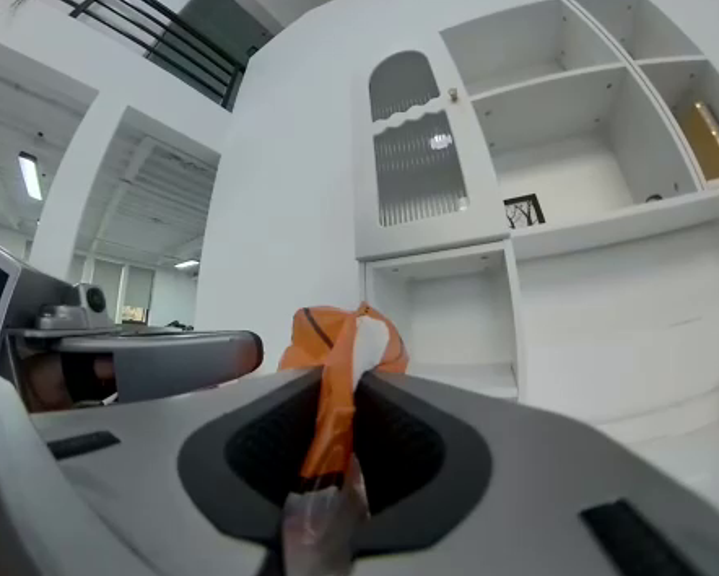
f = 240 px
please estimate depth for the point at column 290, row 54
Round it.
about 132 centimeters
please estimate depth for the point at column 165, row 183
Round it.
about 197 centimeters
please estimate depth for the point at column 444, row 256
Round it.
about 44 centimeters
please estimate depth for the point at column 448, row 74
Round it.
about 43 centimeters
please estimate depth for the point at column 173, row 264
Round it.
about 475 centimeters
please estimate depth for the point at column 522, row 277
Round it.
about 56 centimeters
